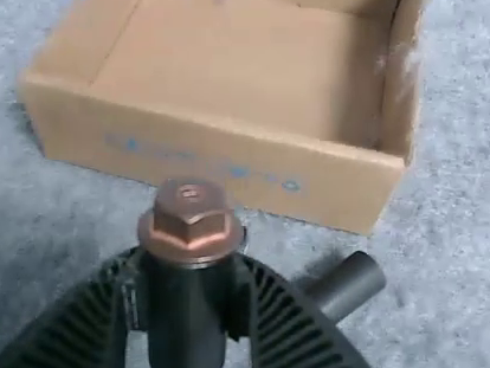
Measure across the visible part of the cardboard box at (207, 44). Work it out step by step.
True span ~ 15.9 cm
Endpoints: (68, 12), (416, 94)
Span in pixels = sqrt((416 - 68)**2 + (94 - 12)**2) = 358 px
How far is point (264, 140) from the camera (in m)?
0.201
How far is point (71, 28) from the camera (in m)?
0.248
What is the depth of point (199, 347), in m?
0.117
